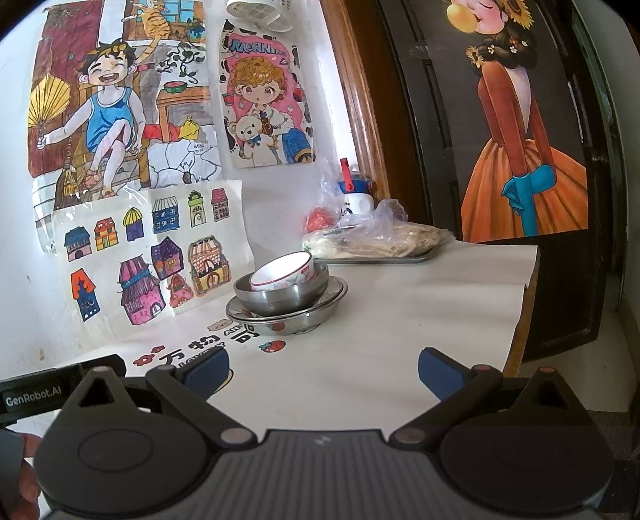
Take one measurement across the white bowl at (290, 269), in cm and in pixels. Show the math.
Actual size ≈ 8.8 cm
Opposite edges: (250, 283), (313, 262)
Size in pixels = sqrt((313 - 250)^2 + (283 - 262)^2) = 66 px
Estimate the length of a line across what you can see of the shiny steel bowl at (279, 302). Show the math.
Actual size ≈ 11.4 cm
Opposite edges: (238, 299), (327, 283)
Size in pixels = sqrt((327 - 238)^2 + (299 - 283)^2) = 90 px
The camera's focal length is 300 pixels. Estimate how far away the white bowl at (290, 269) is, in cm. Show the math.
Distance = focal length * actual size / size in pixels = 300 * 8.8 / 66 = 40.0 cm
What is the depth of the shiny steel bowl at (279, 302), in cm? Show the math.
Distance = focal length * actual size / size in pixels = 300 * 11.4 / 90 = 38.0 cm
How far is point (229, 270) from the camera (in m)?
0.568
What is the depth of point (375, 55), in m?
0.687
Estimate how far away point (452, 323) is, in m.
0.299
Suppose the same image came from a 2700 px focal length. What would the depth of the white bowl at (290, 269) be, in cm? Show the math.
Distance = focal length * actual size / size in pixels = 2700 * 8.8 / 66 = 360.0 cm
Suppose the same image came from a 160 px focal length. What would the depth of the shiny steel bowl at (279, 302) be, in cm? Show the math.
Distance = focal length * actual size / size in pixels = 160 * 11.4 / 90 = 20.3 cm
